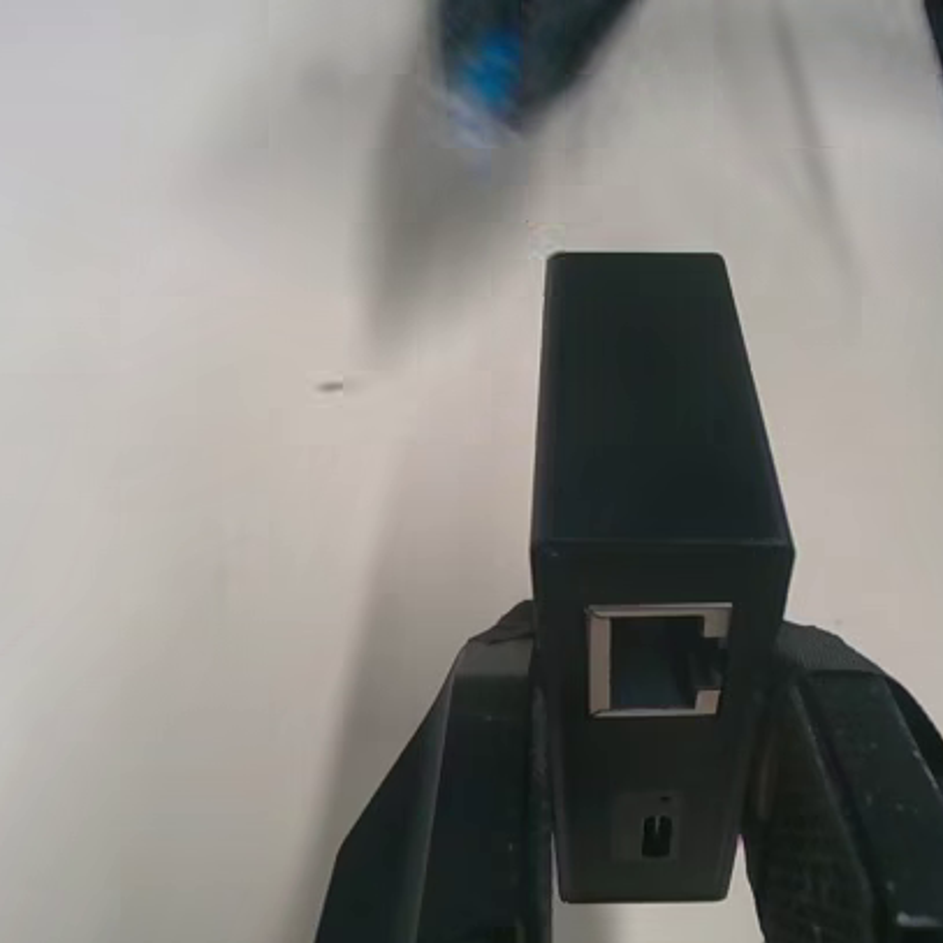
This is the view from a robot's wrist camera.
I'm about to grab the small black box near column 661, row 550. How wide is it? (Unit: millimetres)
About 20mm across.
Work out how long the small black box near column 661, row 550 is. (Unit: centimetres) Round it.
Around 7cm long.
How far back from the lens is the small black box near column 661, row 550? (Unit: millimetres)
That's 71mm.
